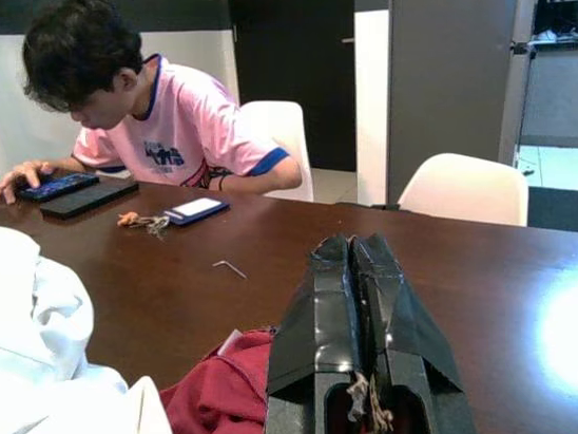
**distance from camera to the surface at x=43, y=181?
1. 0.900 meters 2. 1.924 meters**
1

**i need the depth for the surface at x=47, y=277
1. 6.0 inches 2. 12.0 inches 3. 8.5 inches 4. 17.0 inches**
2

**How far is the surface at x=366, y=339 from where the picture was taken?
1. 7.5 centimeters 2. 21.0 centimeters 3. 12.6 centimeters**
1

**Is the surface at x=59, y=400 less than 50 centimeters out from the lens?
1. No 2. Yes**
2

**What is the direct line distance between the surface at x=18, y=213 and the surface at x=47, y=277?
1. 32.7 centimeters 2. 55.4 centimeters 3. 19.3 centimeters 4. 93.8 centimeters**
2

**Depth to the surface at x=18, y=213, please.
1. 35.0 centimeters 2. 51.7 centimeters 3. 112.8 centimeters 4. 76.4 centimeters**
4

